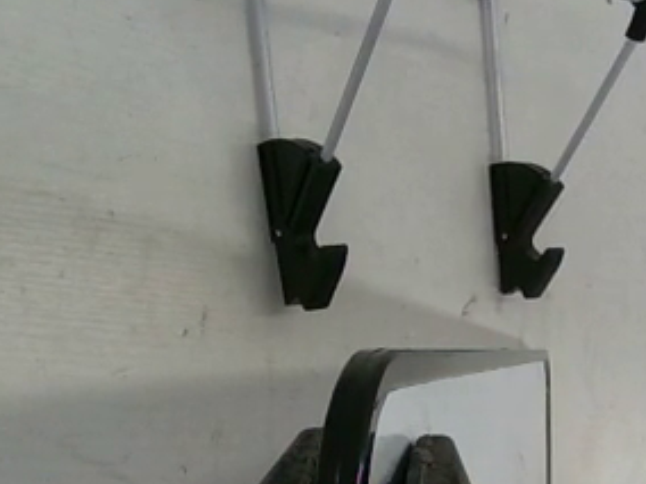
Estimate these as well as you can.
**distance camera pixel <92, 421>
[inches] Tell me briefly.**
Somewhere near 13.4in.

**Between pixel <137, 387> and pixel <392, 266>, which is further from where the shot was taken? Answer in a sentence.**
Pixel <392, 266> is the more distant one.

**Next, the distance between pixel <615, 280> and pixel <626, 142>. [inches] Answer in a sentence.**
I get 3.6in.

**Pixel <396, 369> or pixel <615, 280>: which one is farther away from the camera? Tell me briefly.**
Pixel <615, 280>, I'd say.

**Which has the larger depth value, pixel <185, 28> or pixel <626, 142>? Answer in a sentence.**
Pixel <626, 142> lies farther out.

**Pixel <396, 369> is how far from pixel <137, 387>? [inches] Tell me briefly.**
roughly 9.4in

